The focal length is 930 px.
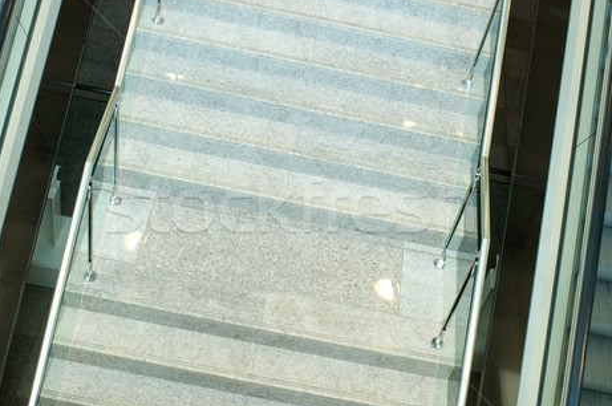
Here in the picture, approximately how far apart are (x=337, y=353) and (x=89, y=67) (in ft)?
11.2

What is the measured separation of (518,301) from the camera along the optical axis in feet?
19.3

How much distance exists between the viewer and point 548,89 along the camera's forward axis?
6105mm

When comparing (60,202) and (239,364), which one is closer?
(239,364)

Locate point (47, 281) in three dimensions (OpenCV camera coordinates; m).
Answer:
(-2.00, 0.61, 7.18)

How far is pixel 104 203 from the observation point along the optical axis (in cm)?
548

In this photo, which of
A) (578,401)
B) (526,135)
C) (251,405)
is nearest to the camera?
(578,401)

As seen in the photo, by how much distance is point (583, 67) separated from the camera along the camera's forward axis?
5422 mm

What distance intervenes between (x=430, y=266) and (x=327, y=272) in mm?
635

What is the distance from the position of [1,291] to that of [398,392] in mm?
2525

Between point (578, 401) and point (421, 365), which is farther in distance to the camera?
point (421, 365)

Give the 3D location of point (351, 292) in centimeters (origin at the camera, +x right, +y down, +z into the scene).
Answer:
(28, 55, 573)

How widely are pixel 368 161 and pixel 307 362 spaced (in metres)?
1.35

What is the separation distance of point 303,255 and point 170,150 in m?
1.08

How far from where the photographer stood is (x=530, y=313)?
5.50 meters

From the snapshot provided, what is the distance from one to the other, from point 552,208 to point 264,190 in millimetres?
1771

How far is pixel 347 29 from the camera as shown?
20.9ft

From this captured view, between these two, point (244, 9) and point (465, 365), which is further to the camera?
point (244, 9)

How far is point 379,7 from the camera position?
21.3ft

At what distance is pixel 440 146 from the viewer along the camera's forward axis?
5.99 m

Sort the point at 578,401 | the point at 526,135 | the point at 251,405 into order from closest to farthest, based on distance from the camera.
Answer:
1. the point at 578,401
2. the point at 251,405
3. the point at 526,135

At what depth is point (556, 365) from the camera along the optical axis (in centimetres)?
484

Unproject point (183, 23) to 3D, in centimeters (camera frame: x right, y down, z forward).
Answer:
(-81, -119, 616)
